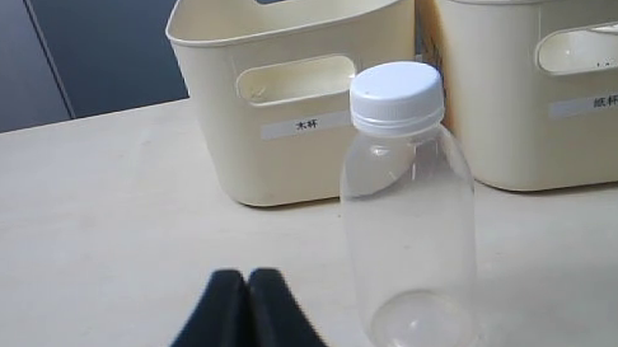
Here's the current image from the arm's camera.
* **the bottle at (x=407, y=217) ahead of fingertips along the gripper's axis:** 16.9 centimeters.
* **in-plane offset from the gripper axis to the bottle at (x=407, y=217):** Right by 7.9 centimeters; down by 6.4 centimeters.
